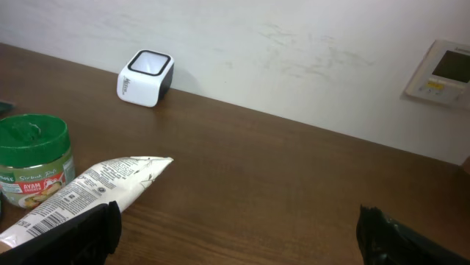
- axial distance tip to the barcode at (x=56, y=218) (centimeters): 8.5
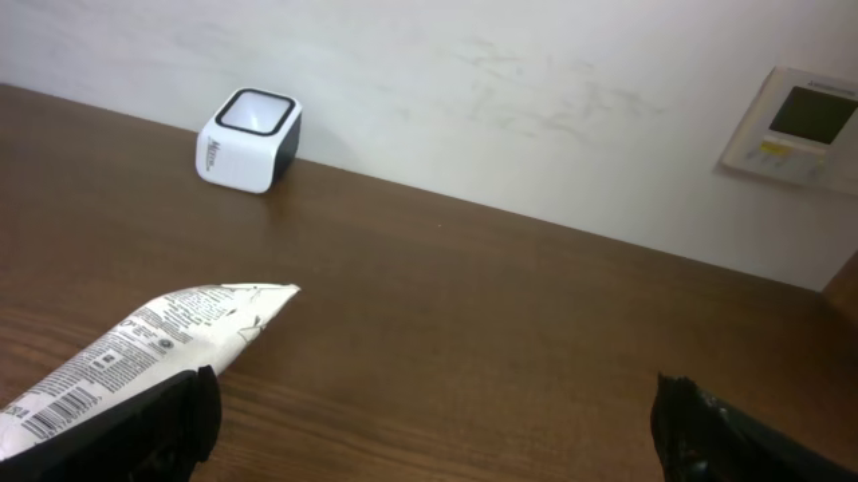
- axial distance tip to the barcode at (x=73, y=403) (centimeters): 7.9
